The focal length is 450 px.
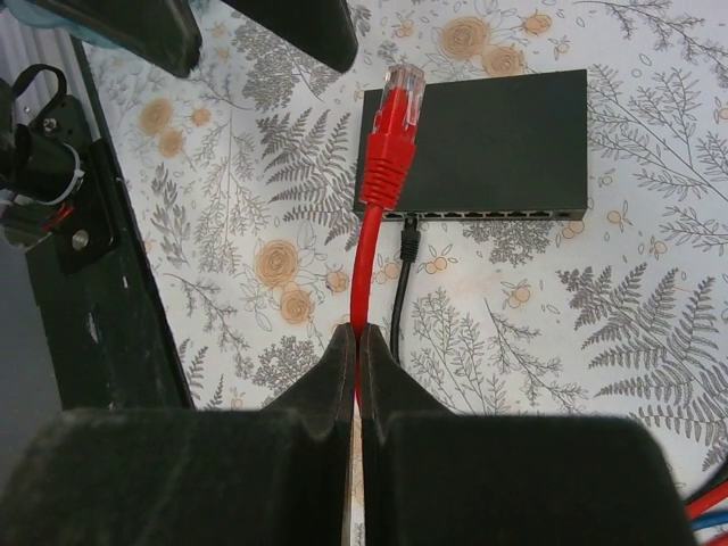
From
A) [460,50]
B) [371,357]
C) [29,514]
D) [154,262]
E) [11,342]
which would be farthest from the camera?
[11,342]

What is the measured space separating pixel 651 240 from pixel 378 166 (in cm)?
23.8

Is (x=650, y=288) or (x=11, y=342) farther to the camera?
(x=11, y=342)

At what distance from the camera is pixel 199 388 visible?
36.8cm

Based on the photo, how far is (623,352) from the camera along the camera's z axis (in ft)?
0.923

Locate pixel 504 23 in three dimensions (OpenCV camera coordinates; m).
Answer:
(0.111, -0.201, 0.349)

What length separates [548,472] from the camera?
1.26 inches

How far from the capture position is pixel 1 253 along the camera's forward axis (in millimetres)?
475

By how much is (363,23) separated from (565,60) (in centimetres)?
17.4

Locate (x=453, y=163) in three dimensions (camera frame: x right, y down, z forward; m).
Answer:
(0.062, -0.080, 0.313)

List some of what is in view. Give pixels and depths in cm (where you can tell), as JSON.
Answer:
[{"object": "black box", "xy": [489, 126], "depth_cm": 31.0}, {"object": "red cable", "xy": [364, 267]}, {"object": "sockets", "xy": [501, 215], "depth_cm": 31.0}]

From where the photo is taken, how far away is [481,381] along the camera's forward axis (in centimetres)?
30.3

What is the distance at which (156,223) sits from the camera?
0.416 meters

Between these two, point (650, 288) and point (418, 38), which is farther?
point (418, 38)

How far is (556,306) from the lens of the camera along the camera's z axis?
0.298m

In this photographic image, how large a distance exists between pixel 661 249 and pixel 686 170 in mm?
57

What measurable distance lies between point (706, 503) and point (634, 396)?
0.214 feet

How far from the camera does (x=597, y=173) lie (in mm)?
307
